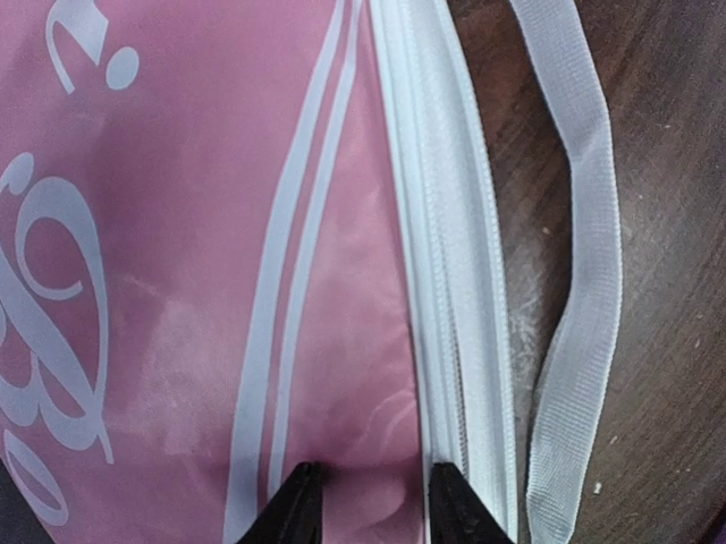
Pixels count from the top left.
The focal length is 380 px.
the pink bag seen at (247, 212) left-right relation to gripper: Left.
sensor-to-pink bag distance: 8.2 cm.
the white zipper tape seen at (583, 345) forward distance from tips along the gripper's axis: 1.3 cm.
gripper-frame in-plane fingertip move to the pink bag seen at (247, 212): 2.9 cm left, 6.7 cm up.
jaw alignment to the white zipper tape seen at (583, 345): 5.4 cm right, 3.5 cm up.
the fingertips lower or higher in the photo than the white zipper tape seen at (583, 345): Lower.
